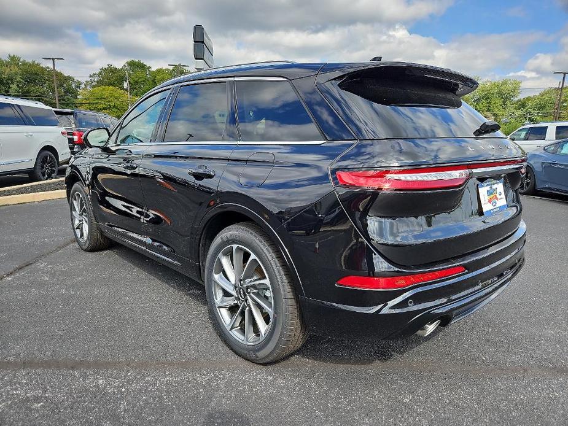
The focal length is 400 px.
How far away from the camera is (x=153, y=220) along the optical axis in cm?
315

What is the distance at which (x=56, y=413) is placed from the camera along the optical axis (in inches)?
77.2

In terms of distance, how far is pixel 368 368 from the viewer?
2.36 m

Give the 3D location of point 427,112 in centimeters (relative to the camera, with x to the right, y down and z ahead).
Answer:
(81, -57, 225)

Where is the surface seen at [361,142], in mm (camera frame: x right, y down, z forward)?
(376, -342, 1914)

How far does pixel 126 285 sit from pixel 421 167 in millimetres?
2859

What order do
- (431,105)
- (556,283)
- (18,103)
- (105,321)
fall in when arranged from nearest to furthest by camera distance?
(431,105) < (105,321) < (556,283) < (18,103)

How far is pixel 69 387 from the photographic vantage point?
7.07 ft

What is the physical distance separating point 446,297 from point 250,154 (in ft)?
4.29

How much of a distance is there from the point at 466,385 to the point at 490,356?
15.9 inches

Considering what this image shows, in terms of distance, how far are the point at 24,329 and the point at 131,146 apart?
1656 millimetres

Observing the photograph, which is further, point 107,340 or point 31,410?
point 107,340

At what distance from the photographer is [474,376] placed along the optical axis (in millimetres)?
2279

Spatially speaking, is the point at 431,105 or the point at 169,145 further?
the point at 169,145

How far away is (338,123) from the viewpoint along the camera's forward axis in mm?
2029

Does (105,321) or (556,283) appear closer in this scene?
(105,321)

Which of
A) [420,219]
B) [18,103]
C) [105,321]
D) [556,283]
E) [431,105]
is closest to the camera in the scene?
[420,219]

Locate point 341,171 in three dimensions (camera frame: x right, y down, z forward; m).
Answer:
(0.27, -0.19, 1.85)

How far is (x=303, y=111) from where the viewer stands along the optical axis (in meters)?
2.20

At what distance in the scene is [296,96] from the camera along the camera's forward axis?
88.4 inches

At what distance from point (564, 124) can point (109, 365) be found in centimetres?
1257

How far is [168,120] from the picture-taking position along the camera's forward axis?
3191mm

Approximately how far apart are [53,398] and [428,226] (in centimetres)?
210
